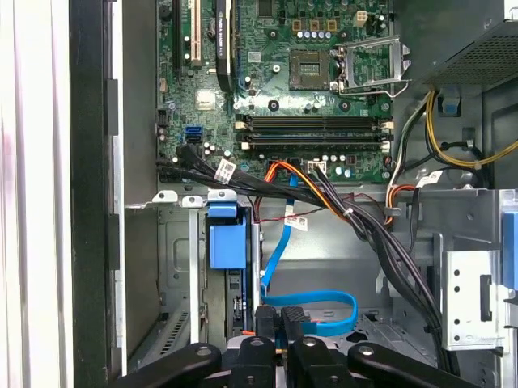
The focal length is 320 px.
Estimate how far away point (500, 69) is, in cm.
27.4
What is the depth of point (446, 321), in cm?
19.3
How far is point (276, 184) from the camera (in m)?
0.28
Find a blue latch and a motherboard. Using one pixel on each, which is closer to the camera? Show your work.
Blue latch: pixel (510, 225), depth ≈ 18.6 cm
Motherboard: pixel (257, 74), depth ≈ 33.4 cm
Compare the depths: 18.6 < 33.4
Answer: blue latch
